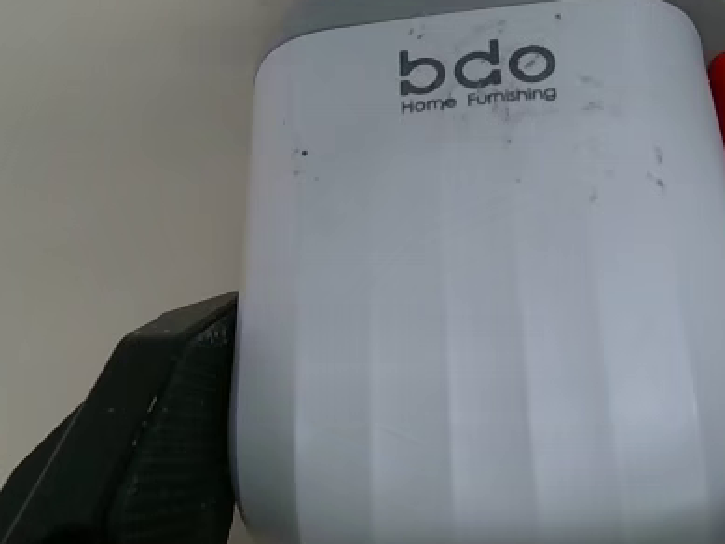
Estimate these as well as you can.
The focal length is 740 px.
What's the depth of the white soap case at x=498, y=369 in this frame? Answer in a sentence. Seen from the camera, the white soap case at x=498, y=369 lies at a depth of 7 cm.
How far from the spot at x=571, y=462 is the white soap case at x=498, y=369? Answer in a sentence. The segment joining the white soap case at x=498, y=369 and the spot at x=571, y=462 has a length of 1 cm.
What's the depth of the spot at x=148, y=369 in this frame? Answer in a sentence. Measured from the camera, the spot at x=148, y=369 is 7 cm away.
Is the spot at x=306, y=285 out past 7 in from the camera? nope
